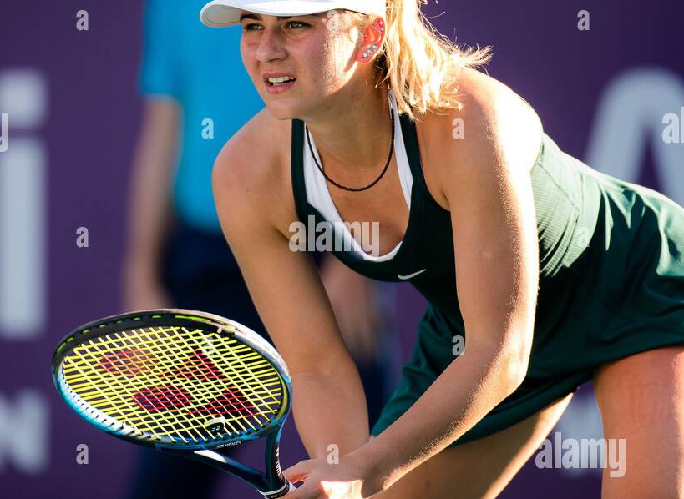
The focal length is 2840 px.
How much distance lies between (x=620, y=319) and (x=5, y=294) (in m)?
2.62

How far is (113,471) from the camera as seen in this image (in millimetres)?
7680

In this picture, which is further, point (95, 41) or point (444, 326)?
point (95, 41)

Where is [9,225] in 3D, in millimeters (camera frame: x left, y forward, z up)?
(895, 7651, 64)

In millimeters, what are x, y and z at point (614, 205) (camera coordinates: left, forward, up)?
(-535, 5592, 86)

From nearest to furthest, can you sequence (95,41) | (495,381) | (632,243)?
1. (495,381)
2. (632,243)
3. (95,41)

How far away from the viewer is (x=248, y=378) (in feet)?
15.7

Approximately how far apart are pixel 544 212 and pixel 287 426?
258 cm

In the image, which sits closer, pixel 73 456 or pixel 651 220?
pixel 651 220

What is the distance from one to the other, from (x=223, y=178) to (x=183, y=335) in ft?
2.33

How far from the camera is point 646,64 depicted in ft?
24.8

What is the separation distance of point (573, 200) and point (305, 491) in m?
1.19

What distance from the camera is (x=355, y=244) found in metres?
5.26

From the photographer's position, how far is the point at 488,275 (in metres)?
4.67

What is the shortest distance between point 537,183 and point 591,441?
2.62 metres

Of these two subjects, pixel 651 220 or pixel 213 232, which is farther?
pixel 213 232

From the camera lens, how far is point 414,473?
225 inches

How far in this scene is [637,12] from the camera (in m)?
7.55

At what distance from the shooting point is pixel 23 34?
7640 mm

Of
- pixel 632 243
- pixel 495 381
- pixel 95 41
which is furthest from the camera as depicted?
pixel 95 41

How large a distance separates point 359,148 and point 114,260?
2.55 metres

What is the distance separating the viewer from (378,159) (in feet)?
17.1

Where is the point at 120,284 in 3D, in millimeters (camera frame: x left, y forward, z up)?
(594, 7623, -95)
